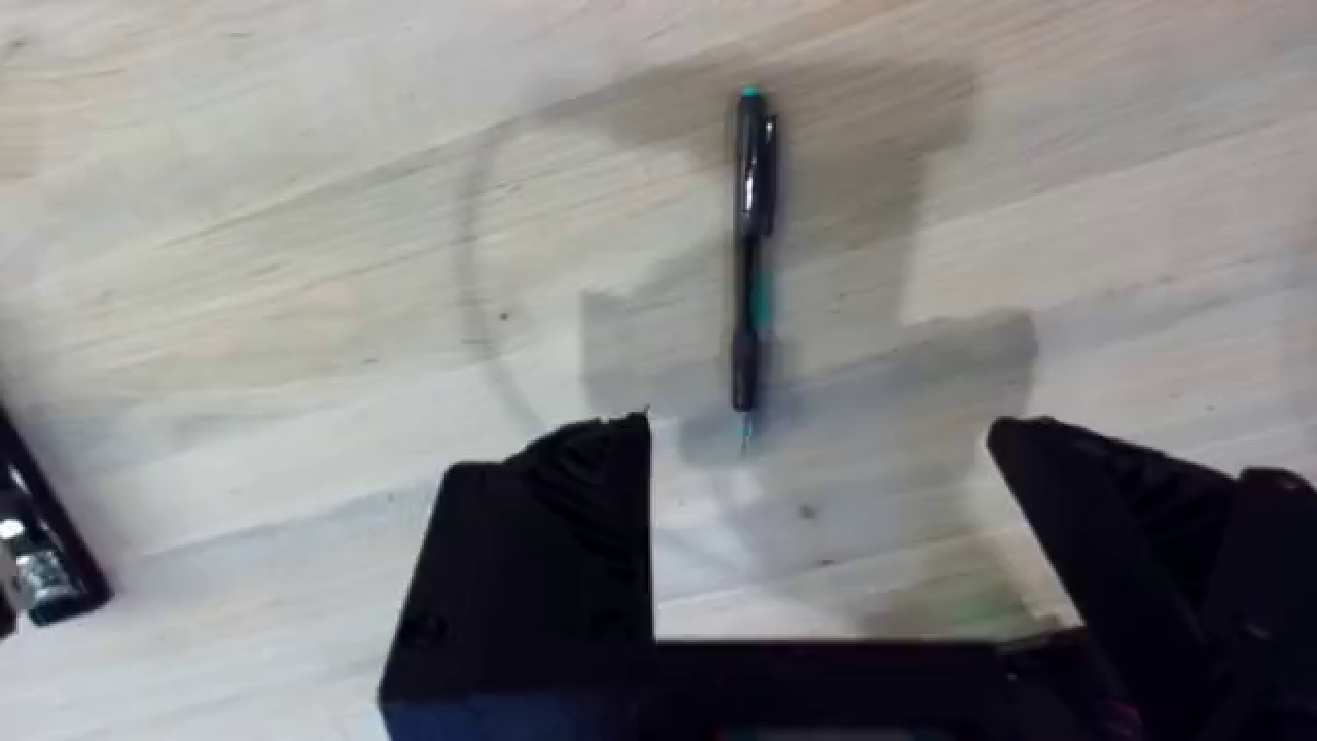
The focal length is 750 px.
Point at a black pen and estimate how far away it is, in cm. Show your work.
Position in the image: (756, 124)
Edge pixels: (750, 437), (757, 89)
Span in pixels = sqrt((757 - 750)^2 + (437 - 89)^2) = 348 px
Actual span ≈ 14.5 cm
Distance from the camera = focal length * actual span / span in pixels = 750 * 14.5 / 348 = 31.2 cm
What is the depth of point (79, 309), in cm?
35.1
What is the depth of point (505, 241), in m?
0.321
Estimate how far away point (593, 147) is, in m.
0.307
